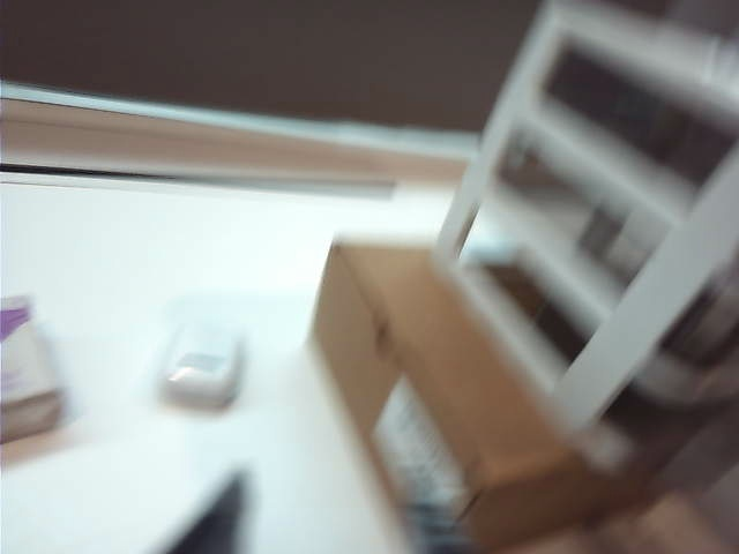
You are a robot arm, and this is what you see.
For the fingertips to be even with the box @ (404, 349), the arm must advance 5 in.
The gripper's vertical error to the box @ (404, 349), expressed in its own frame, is 3 in down.
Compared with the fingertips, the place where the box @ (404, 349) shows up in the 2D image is higher.
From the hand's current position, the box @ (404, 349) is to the right.
